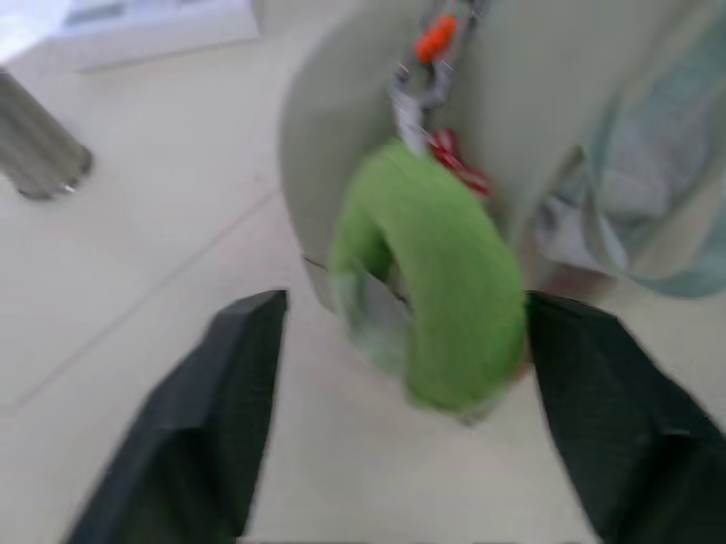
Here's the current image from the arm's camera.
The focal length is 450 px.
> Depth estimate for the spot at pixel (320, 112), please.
127 millimeters, roughly.
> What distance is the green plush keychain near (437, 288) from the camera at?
Around 86 millimeters.
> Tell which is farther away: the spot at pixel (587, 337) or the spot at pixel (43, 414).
It would be the spot at pixel (43, 414).
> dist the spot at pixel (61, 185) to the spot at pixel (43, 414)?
The distance is about 182 millimeters.
